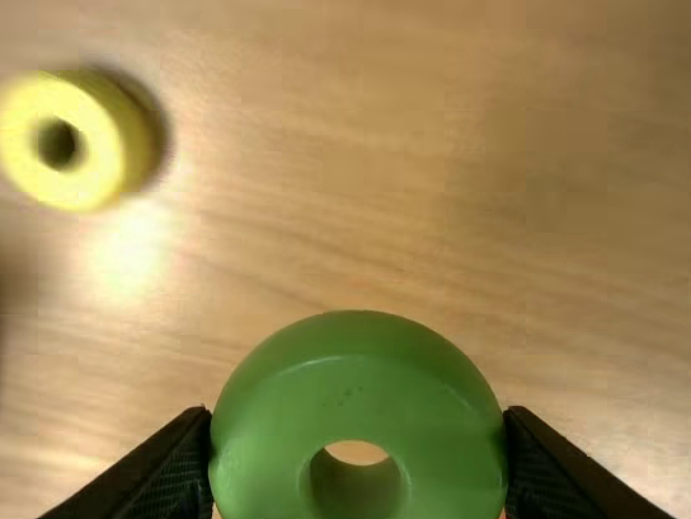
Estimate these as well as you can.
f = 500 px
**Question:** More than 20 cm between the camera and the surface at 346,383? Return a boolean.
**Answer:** false

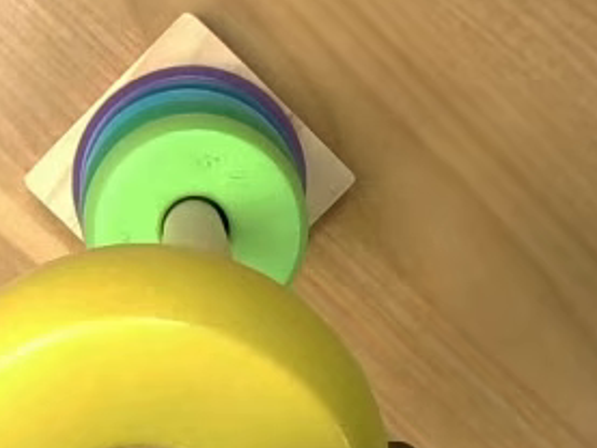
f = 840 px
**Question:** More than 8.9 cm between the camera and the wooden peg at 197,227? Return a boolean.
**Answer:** true

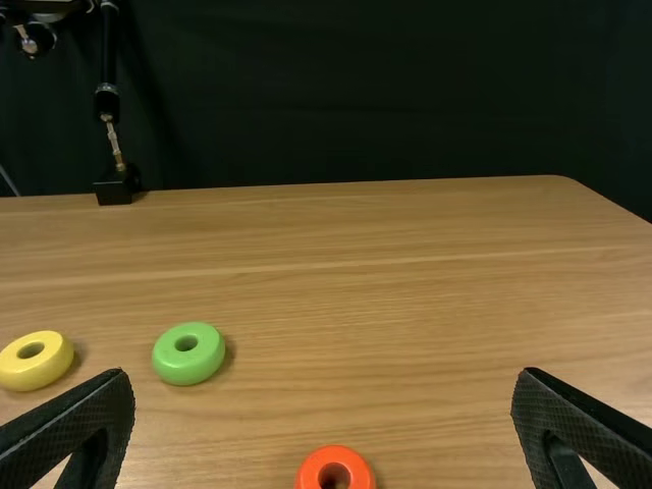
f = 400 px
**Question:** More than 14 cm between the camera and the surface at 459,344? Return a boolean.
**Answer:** true

